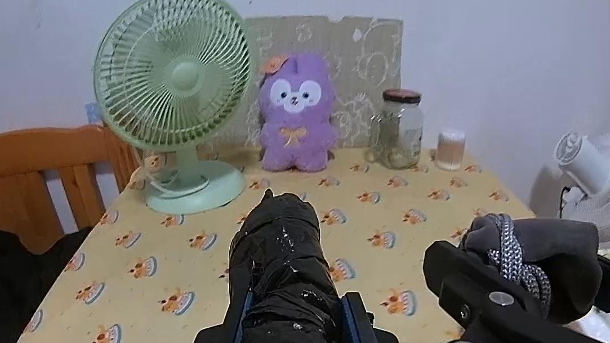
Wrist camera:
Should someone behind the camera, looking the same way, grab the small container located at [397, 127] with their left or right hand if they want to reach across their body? left
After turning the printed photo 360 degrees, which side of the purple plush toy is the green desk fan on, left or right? left
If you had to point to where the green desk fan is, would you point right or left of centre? left
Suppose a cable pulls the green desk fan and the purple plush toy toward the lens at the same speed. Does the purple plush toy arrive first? no
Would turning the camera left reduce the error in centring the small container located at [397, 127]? no
